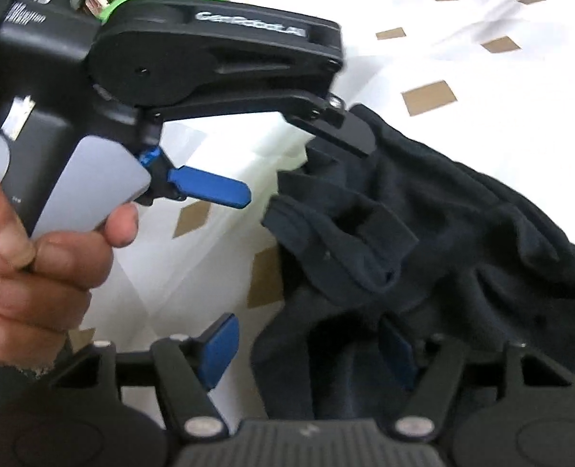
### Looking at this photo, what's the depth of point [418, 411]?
Roughly 58 mm.

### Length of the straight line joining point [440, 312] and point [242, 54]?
About 136 mm, straight-line.

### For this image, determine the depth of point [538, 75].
264 mm from the camera.

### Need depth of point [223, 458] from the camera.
About 48 mm from the camera.

